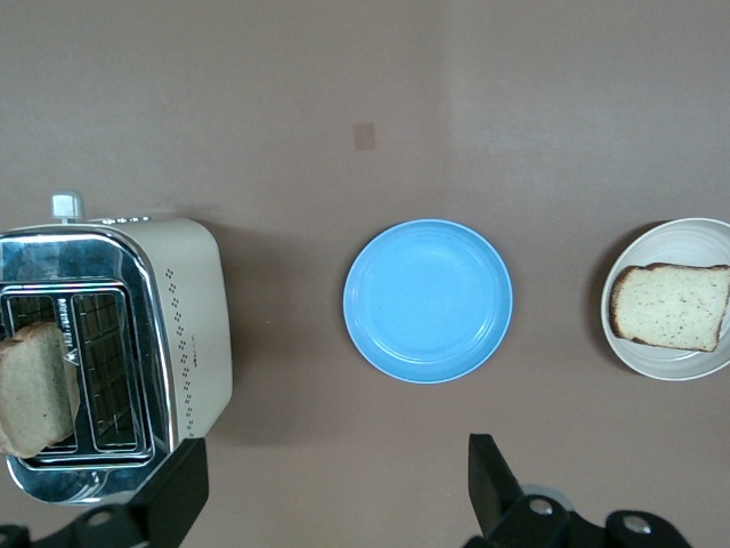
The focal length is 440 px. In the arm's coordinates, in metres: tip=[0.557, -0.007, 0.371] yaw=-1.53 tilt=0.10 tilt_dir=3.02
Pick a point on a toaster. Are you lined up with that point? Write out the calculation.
Toaster: at (130, 288)
Where the gripper would land: (364, 273)
Offset right in the image ≈ -0.184 m
Offset up in the image ≈ 0.023 m (as if seen from straight overhead; perspective puts the point's pixel below the landing spot)
Image right, in the arm's axes = (cos(yaw), sin(yaw)) = (cos(-1.53), sin(-1.53)) = (0.041, -0.999)
Image up, in the arm's axes = (-sin(yaw), cos(yaw)) = (0.999, 0.041)
Move = offset right · image right + offset up · image up = -0.184 · (0.041, -0.999) + 0.023 · (0.999, 0.041) = (0.015, 0.185) m
Goal = tip + move = (0.557, -0.007) + (0.015, 0.185) = (0.572, 0.178) m
Length of the move = √(0.015² + 0.185²) = 0.186 m
Lined up (within 0.02 m)? 0.186 ≥ 0.02, so no
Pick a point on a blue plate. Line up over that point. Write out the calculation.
Blue plate: at (427, 305)
Where the gripper would land: (364, 273)
Offset right in the image ≈ 0.073 m
Offset up in the image ≈ -0.042 m
Image right, in the arm's axes = (cos(yaw), sin(yaw)) = (cos(-1.53), sin(-1.53)) = (0.041, -0.999)
Image up, in the arm's axes = (-sin(yaw), cos(yaw)) = (0.999, 0.041)
Move = offset right · image right + offset up · image up = 0.073 · (0.041, -0.999) + (-0.042) · (0.999, 0.041) = (-0.039, -0.075) m
Goal = tip + move = (0.557, -0.007) + (-0.039, -0.075) = (0.518, -0.082) m
Length of the move = √((-0.039)² + (-0.075)²) = 0.085 m
Lined up before the move (within 0.02 m)? 0.085 ≥ 0.02, so no
